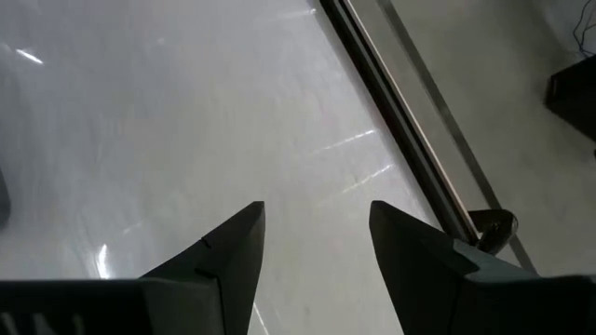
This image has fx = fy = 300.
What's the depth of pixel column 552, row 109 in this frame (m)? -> 1.863 metres
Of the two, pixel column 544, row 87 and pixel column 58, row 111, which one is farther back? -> Pixel column 544, row 87
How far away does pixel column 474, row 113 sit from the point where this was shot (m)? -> 1.660 metres
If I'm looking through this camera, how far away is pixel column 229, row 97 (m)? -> 0.287 metres
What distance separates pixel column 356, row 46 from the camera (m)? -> 0.340 metres
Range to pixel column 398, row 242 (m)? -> 0.087 metres
